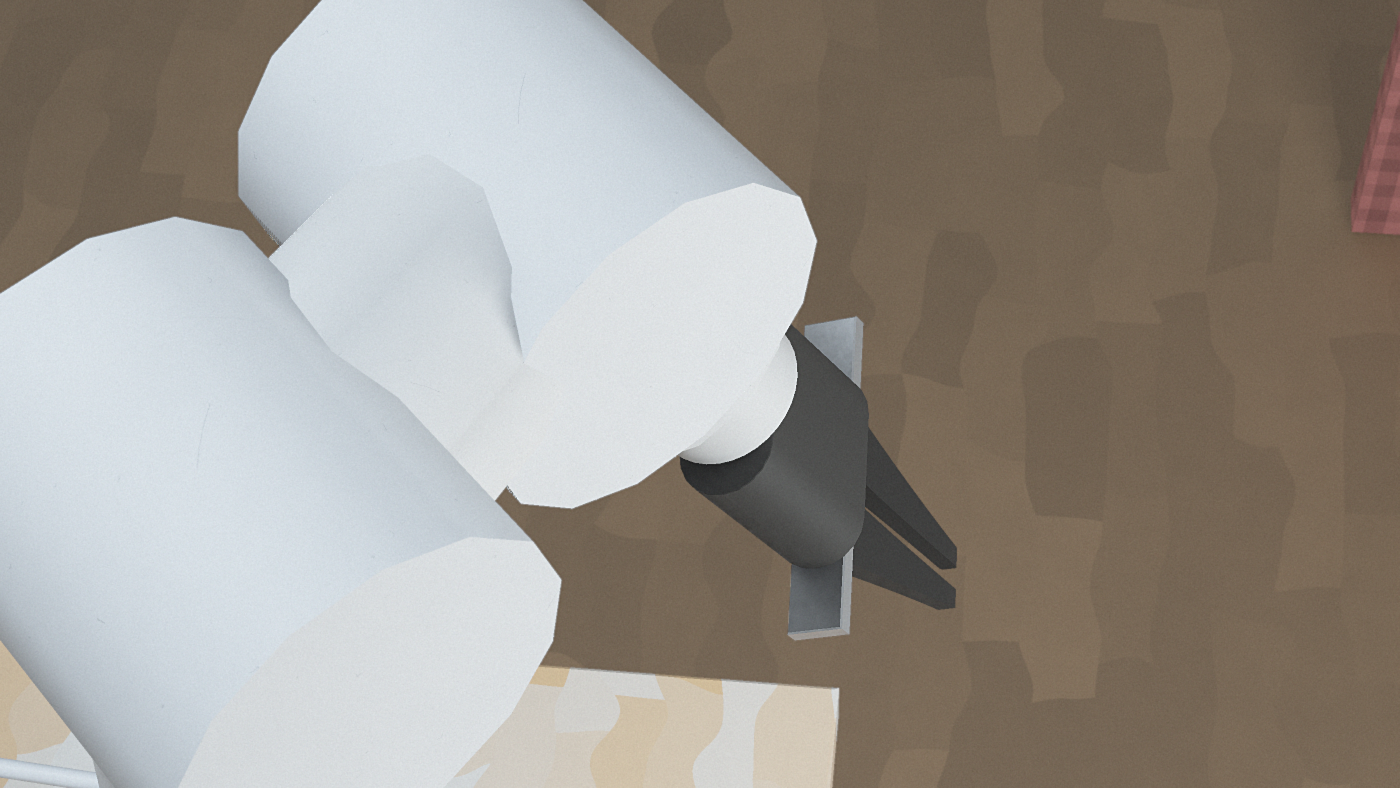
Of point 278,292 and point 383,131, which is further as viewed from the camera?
point 383,131

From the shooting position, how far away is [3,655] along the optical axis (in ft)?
4.061

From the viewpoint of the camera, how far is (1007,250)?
2.311m

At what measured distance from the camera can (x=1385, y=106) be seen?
2165mm

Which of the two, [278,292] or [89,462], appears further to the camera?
[278,292]

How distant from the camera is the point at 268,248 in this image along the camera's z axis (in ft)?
7.692

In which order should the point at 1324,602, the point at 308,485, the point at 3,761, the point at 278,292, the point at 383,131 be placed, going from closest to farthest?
the point at 308,485 < the point at 278,292 < the point at 383,131 < the point at 3,761 < the point at 1324,602

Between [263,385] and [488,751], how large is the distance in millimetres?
666

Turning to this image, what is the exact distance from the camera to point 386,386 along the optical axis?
57.9cm

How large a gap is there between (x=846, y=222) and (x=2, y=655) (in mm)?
1216

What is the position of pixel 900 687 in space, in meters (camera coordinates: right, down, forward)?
(0.155, 0.228, 2.080)

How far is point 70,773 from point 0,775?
1.17 inches

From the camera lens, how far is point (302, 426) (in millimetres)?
548

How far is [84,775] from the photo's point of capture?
1089mm

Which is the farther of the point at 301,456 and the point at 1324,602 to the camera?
the point at 1324,602

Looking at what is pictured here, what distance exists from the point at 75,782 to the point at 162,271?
56.6cm

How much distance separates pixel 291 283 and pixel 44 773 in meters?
0.555

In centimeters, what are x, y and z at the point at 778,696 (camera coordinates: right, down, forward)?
(3.5, 13.6, 121.0)

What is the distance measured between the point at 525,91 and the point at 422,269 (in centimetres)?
5.7

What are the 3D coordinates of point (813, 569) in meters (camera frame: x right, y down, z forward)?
(0.034, 0.052, 0.795)

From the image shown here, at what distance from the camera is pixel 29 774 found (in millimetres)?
1091

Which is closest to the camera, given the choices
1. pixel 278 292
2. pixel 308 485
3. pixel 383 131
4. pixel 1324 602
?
pixel 308 485

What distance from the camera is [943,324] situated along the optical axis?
7.449 ft
